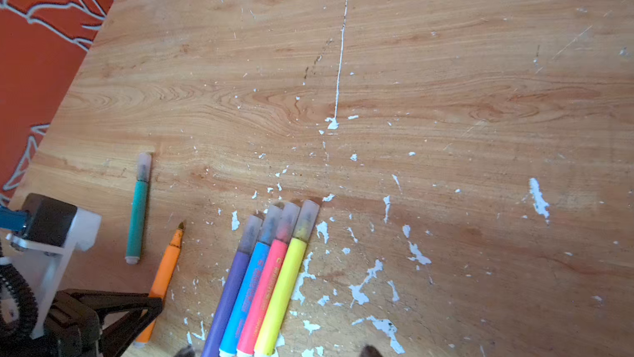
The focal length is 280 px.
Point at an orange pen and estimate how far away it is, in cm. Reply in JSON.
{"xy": [162, 279], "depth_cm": 30.2}
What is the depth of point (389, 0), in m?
0.317
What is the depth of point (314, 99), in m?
0.312
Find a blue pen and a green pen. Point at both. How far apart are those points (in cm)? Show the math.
Blue pen: at (251, 279), depth ≈ 25.6 cm
Green pen: at (145, 161), depth ≈ 37.9 cm
Difference in the image plane ≈ 19.3 cm
Depth difference = 37.9 − 25.6 = 12.3 cm
Straight-line distance = √(difference in the image plane² + depth difference²) = √(19.3² + 12.3²) = 22.9 cm
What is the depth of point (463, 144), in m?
0.235
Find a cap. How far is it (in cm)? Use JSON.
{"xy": [309, 210], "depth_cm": 25.8}
